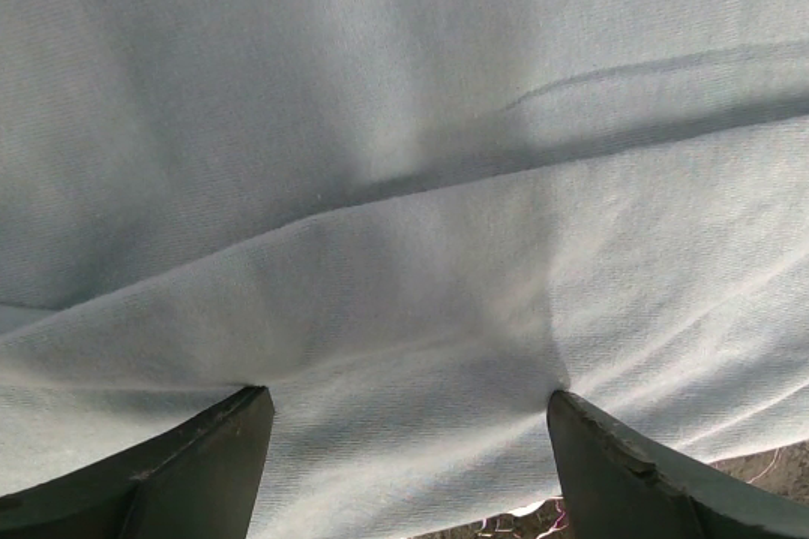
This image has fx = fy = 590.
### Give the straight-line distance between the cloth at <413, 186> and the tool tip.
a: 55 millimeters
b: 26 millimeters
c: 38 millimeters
a

